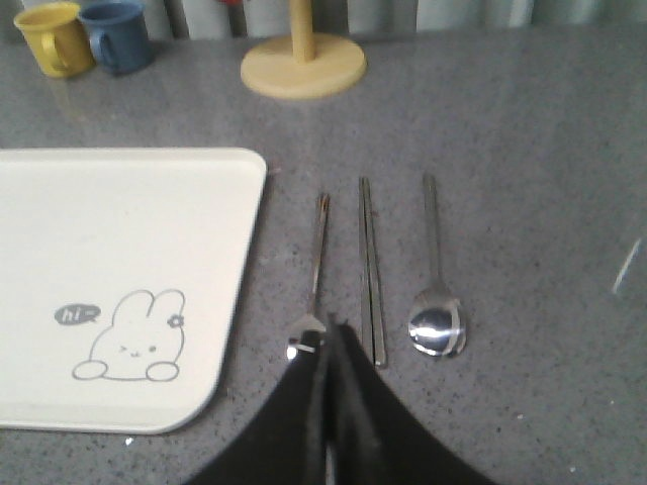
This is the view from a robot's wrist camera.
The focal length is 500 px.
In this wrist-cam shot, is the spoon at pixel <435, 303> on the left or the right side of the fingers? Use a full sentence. Compared with the jaws, the spoon at pixel <435, 303> is off to the right.
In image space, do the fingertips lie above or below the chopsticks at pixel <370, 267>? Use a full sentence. In the 2D image, the fingertips are below the chopsticks at pixel <370, 267>.
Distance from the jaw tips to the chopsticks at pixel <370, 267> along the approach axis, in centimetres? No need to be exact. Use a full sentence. The chopsticks at pixel <370, 267> lies ahead of the gripper tips, along the gripper axis, by 24 centimetres.
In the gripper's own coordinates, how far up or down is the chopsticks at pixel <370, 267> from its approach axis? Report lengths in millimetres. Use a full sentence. The up/down move of the end effector in its own frame that lines it up with the chopsticks at pixel <370, 267> is 83 millimetres down.
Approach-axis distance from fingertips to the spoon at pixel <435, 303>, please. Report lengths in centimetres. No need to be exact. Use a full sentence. In the gripper's forward direction, the gap from the tips to the spoon at pixel <435, 303> measures 20 centimetres.
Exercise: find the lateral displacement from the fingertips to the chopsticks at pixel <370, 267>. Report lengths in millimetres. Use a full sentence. The lateral offset of the chopsticks at pixel <370, 267> from the gripper fingertips is 32 millimetres right.
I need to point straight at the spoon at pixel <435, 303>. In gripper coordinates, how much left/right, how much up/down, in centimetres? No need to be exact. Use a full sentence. In the tool frame, pointing the fingers straight at the spoon at pixel <435, 303> calls for a shift of 7 centimetres right and 9 centimetres down.
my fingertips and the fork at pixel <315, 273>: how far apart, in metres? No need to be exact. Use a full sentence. Distance from the claw tips to the fork at pixel <315, 273> is estimated at 0.25 metres.
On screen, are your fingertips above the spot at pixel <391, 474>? Yes.
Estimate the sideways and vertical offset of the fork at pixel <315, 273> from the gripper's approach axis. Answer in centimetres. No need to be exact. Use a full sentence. Aligning the claw with the fork at pixel <315, 273> in the gripper's own frame takes 1 centimetre left and 9 centimetres down.
